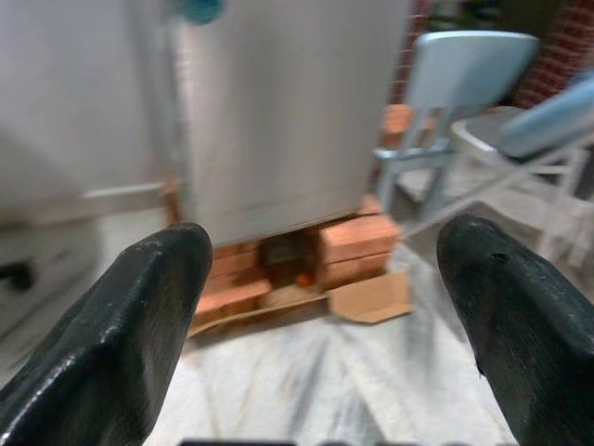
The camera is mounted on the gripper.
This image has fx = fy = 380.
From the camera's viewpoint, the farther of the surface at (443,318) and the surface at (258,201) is the surface at (443,318).
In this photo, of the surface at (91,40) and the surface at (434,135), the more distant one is the surface at (434,135).
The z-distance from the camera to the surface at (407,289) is 104 centimetres.
